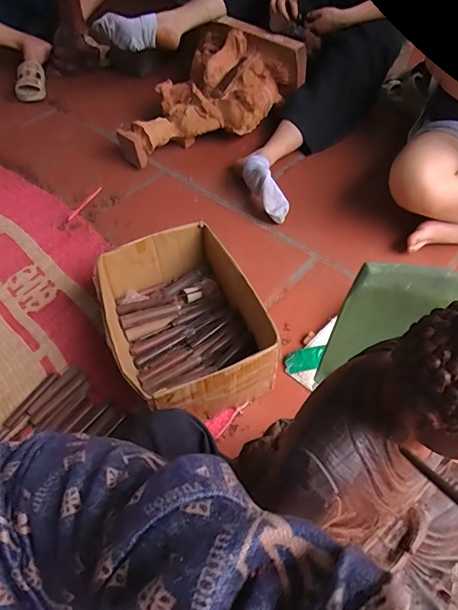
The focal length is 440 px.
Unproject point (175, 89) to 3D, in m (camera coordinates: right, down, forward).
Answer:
(-0.154, -0.613, 1.261)

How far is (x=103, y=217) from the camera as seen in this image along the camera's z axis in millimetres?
1096

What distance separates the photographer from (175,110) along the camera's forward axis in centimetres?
119.6

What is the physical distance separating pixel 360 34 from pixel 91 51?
83.8 cm

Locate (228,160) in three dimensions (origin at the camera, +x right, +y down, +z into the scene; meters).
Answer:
(-0.001, -0.399, 1.221)

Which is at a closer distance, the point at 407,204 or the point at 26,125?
the point at 407,204

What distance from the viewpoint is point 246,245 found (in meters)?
1.005

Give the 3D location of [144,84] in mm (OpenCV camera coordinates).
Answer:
(-283, -734, 1475)

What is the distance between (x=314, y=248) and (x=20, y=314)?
2.159ft

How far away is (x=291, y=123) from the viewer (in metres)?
1.169

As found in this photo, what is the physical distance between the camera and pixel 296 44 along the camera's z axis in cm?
113.2

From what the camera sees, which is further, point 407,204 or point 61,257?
point 61,257

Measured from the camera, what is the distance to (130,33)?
1.170 m

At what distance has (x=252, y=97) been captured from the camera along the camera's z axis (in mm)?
1130

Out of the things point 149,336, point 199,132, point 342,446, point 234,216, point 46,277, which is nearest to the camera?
point 342,446

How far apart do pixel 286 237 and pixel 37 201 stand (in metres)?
0.650

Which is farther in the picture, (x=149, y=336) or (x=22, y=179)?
(x=22, y=179)

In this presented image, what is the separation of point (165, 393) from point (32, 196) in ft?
2.533

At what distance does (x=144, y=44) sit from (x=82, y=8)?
33.4 cm

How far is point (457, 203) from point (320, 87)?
523 mm

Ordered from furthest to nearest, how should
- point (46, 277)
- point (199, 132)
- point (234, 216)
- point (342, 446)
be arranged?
point (199, 132) > point (234, 216) > point (46, 277) > point (342, 446)

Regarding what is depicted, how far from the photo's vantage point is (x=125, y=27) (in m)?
1.150

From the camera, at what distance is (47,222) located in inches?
41.46
